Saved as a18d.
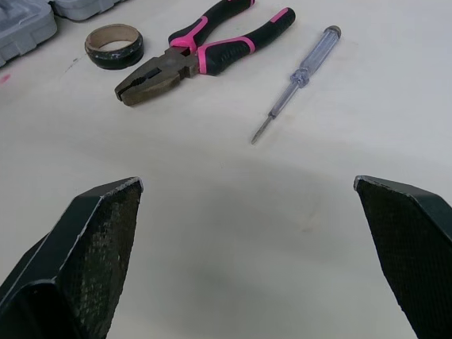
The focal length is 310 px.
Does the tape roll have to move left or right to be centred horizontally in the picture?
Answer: Right
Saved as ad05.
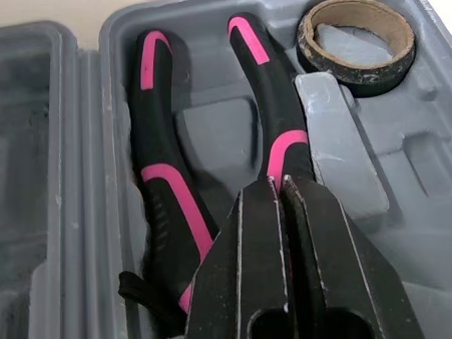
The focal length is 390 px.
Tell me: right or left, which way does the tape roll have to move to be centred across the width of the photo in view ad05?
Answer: Left
